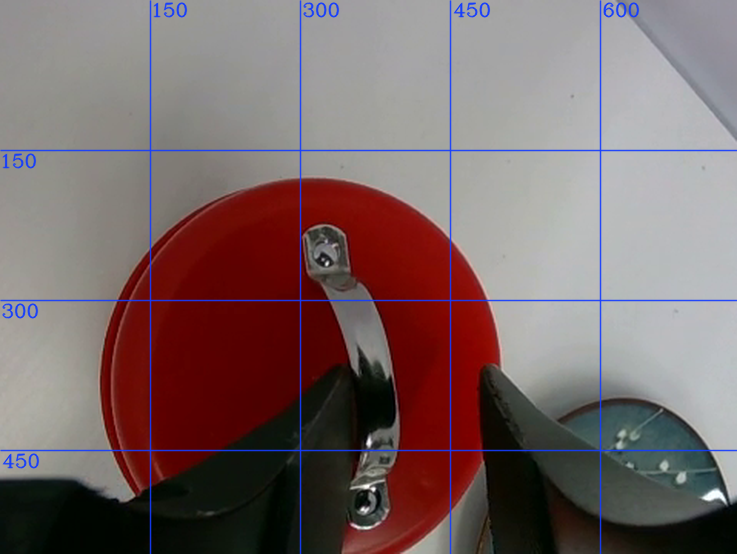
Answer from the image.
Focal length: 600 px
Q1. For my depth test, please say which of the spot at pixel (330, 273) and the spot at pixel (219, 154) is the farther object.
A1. the spot at pixel (219, 154)

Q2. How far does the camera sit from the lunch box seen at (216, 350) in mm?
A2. ~147 mm

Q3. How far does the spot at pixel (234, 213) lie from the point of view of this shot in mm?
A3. ~154 mm

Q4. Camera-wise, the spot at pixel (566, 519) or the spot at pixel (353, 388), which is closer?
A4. the spot at pixel (566, 519)

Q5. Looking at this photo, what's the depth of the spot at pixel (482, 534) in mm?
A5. ~319 mm

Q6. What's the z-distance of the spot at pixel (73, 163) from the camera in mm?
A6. ~283 mm

